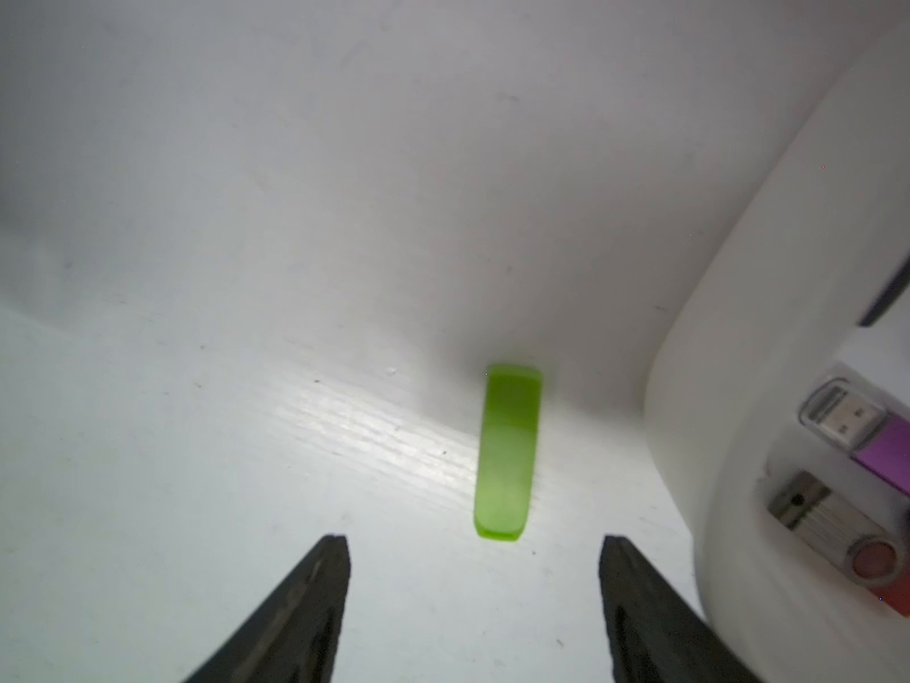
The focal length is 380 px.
A gripper closing on the green flash drive at pixel (511, 406) needs an opening of about 1.8 centimetres.
Along its longest axis, the green flash drive at pixel (511, 406) measures 5.6 centimetres.
Relative to the camera, the usb flash drive at pixel (886, 444) sits at a depth of 11.6 centimetres.
